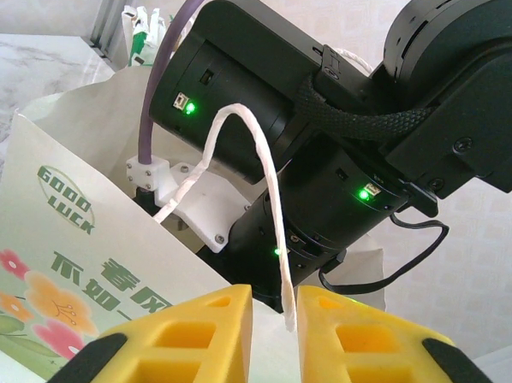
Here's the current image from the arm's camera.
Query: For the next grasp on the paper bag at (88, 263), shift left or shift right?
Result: Left.
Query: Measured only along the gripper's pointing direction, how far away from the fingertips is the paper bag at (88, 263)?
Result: 6.7 centimetres.
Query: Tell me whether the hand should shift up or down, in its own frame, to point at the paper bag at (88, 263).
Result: Down.
